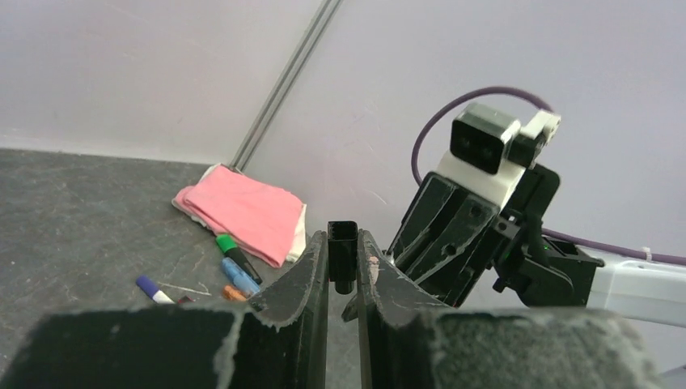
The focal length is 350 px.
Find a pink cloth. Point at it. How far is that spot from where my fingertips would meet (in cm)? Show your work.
Where the fingertips would meet: pixel (343, 239), depth ≈ 14.9 cm
Pink cloth: pixel (248, 210), depth ≈ 65.7 cm
Ahead = object depth - fingertip depth = 65.7 - 14.9 = 50.8 cm
Right of the fingertips ≈ -18.5 cm
Down from the fingertips ≈ 0.9 cm
Total distance = √(ahead² + right² + down²) = √(50.8² + (-18.5)² + 0.9²) = 54.1 cm
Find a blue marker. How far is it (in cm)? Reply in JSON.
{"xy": [239, 277], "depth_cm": 51.1}
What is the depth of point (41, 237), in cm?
39.6
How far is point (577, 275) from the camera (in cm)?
31.0
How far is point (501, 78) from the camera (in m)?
0.669
